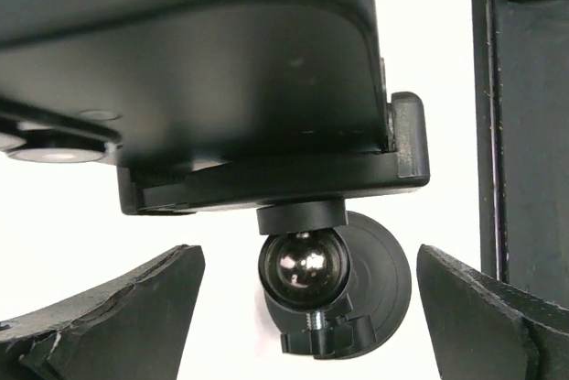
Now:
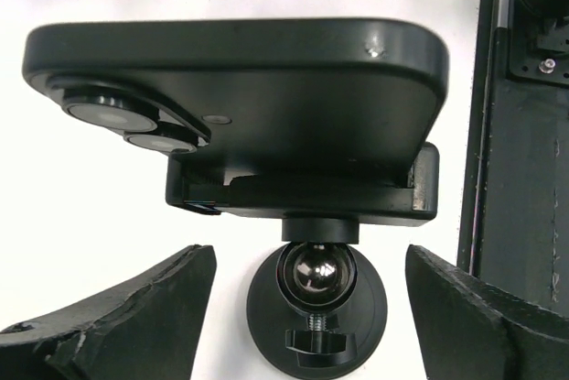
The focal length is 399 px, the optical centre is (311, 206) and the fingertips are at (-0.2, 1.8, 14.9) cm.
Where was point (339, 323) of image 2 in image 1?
[352, 307]
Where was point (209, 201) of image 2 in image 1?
[169, 204]
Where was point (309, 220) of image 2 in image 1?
[284, 207]
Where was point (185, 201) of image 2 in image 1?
[142, 209]
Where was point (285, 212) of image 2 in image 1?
[256, 202]
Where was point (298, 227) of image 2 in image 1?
[273, 218]
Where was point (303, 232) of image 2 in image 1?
[279, 222]
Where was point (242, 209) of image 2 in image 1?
[208, 207]
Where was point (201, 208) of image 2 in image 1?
[169, 211]
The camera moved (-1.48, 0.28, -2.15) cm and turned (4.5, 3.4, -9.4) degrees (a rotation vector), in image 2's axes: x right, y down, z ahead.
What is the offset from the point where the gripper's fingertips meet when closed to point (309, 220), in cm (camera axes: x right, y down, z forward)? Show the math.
In image 1: (284, 207)
Lens distortion: small
Without the rotation = (284, 207) rotated by (-4.5, -3.4, 9.4) degrees = (258, 232)
Parallax in x = 258 - 309 = -51 px
Pixels from centre = 258 - 311 = -53 px
Depth = (focal length × move right - pixels from centre × move ahead) / parallax = (399 × (-1.48) - (-53) × (-2.15)) / (-51) = (-590.52 - 113.95) / (-51) = -704.47 / (-51) = 13.8 cm
Right of the camera = (x - centre x) × depth / focal length = (309 - 311) × 13.8 / 399 = -0.1 cm
Down from the camera = (y - centre y) × depth / focal length = (220 - 206) × 13.8 / 399 = 0.5 cm
From the fingertips = (right, down, depth) - fingertips = (-0.1, 0.5, 13.8) - (-0.2, 1.8, 14.9) = (0.1, -1.3, -1.1) cm
Is that point where the fingertips would close? maybe
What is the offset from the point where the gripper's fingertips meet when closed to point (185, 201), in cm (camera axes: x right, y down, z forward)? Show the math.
In image 1: (142, 209)
Lens distortion: small
Without the rotation = (142, 209) rotated by (-4.5, -3.4, 9.4) degrees = (112, 210)
Parallax in x = 112 - 185 = -73 px
Pixels from centre = 112 - 311 = -199 px
Depth = (focal length × move right - pixels from centre × move ahead) / parallax = (399 × (-1.48) - (-199) × (-2.15)) / (-73) = (-590.52 - 427.85) / (-73) = -1018.37 / (-73) = 14.0 cm
Right of the camera = (x - centre x) × depth / focal length = (185 - 311) × 14.0 / 399 = -4.4 cm
Down from the camera = (y - centre y) × depth / focal length = (201 - 206) × 14.0 / 399 = -0.2 cm
From the fingertips = (right, down, depth) - fingertips = (-4.4, -0.2, 14.0) - (-0.2, 1.8, 14.9) = (-4.2, -2.0, -0.9) cm
Is that point where the fingertips would close? no
